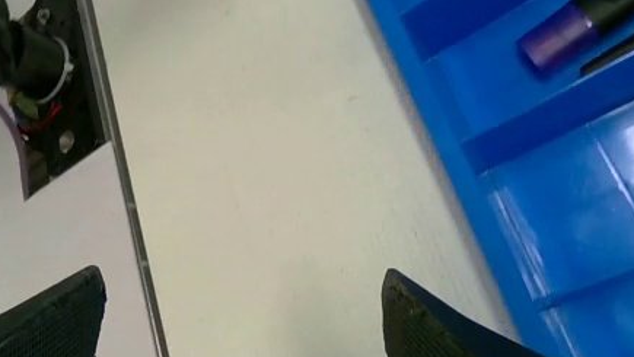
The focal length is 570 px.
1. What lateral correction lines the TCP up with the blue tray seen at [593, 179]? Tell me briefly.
Estimate: 17.6 centimetres right.
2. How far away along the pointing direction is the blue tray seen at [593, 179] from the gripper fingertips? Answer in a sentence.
I'd say 12.1 centimetres.
